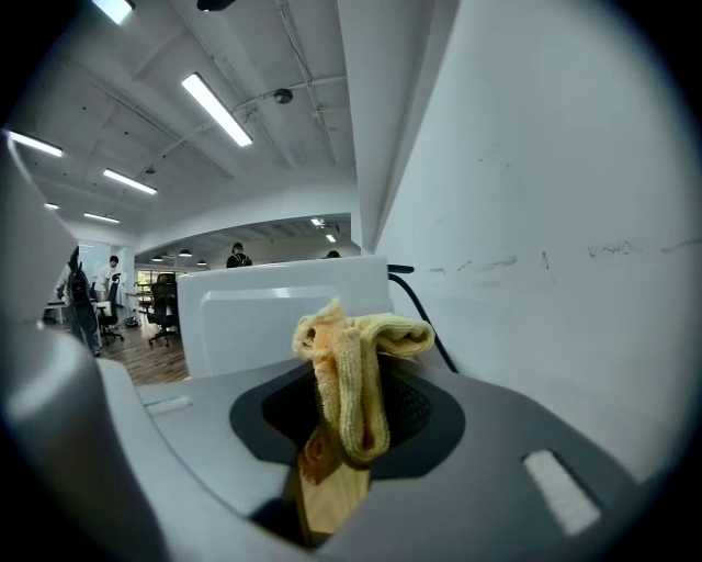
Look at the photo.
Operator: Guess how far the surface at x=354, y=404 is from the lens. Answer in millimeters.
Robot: 73 mm
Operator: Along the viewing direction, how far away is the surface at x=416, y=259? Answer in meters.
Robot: 0.471 m
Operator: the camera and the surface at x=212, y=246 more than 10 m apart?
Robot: No
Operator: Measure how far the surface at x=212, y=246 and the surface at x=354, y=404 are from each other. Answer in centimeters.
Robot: 620.9 cm
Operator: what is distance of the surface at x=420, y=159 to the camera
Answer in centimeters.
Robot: 35.1 cm
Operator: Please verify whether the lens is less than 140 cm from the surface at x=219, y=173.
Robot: No
